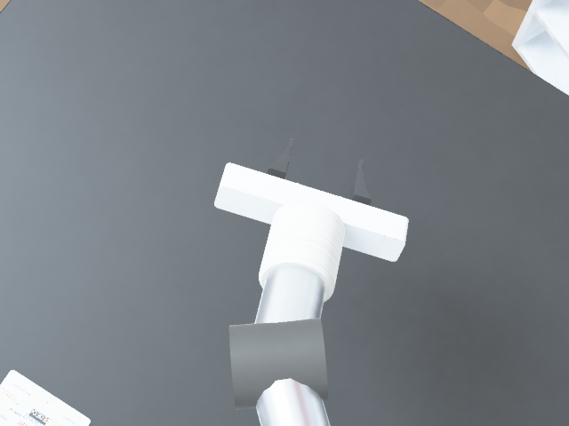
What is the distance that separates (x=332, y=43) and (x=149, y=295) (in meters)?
0.30

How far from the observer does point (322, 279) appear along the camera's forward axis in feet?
2.76

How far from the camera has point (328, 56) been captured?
1.14 m

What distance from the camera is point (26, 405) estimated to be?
1.05m

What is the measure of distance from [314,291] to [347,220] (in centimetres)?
8.1

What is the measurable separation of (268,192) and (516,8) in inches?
44.61

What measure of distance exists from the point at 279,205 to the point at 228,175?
0.04 m

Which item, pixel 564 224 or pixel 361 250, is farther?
pixel 564 224

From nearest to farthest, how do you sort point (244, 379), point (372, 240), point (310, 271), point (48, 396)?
point (244, 379)
point (310, 271)
point (372, 240)
point (48, 396)

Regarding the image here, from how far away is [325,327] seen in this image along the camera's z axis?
107.2 cm

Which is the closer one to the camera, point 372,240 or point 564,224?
point 372,240

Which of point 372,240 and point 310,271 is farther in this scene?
point 372,240

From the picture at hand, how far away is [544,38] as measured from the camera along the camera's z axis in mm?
1880

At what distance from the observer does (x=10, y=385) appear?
41.60 inches

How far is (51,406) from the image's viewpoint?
1052 mm

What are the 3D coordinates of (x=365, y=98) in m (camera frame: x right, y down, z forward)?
(0.077, -0.109, 1.129)

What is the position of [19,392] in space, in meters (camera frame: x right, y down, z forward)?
(-0.235, 0.159, 1.055)

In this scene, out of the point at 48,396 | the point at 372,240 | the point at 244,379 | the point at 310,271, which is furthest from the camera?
the point at 48,396

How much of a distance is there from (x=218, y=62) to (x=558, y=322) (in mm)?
399

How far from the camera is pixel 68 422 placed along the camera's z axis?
1048 millimetres

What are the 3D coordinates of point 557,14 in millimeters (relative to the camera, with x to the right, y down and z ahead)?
(400, -290, 1743)

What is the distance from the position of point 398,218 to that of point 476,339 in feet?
0.71

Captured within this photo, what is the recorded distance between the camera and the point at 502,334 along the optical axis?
3.513ft
